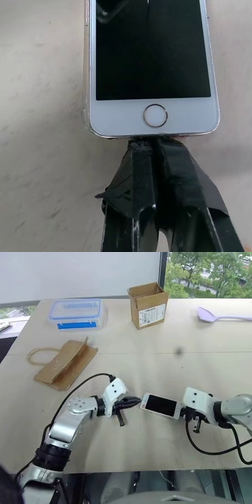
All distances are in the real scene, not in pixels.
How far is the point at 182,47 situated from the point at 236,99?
42 mm

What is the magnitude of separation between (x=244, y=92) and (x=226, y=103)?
1.2 cm

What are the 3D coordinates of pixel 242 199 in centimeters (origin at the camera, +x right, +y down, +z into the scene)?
(5.7, 3.6, 10.0)

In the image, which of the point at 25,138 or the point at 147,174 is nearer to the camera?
the point at 147,174

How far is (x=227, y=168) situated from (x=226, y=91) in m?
0.04

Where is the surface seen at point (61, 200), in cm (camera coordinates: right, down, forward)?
(-3.0, 3.5, 9.7)

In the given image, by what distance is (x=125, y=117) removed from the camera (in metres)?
0.09

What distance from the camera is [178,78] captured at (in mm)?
90

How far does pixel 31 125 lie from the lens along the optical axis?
10.3 centimetres

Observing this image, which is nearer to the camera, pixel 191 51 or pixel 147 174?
pixel 147 174

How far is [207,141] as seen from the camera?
0.10 meters

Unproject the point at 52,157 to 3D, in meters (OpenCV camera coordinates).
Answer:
(-0.036, 0.015, 0.101)

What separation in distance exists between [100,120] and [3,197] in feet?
0.20

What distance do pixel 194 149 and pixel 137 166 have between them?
0.04 meters

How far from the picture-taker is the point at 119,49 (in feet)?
0.29

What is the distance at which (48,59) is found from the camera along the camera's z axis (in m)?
0.11

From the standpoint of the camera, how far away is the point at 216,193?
0.06m

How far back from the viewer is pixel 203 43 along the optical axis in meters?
0.09

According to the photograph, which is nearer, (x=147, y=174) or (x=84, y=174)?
(x=147, y=174)

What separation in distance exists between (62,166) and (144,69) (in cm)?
5.9

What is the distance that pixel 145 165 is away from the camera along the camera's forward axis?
2.76 inches
